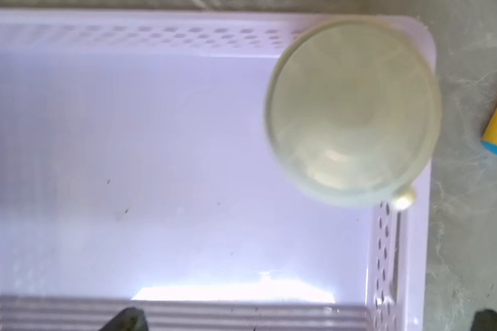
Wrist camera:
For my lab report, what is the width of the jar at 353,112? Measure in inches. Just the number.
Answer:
2.5
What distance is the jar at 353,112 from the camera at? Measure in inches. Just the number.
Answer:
4.9
